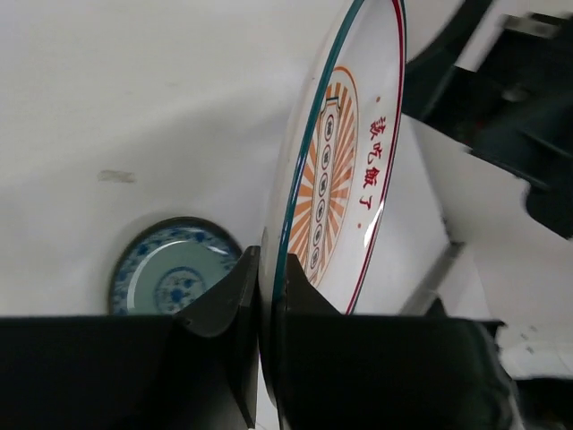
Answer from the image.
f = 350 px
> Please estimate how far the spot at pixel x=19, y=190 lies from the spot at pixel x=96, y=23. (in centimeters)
16.8 cm
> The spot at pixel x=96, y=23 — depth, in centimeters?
32.1 cm
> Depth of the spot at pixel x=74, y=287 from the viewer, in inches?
11.6 in
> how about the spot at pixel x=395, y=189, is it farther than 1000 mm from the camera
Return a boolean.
false
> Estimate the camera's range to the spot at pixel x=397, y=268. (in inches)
24.2 in
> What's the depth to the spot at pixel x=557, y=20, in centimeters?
23.6 cm
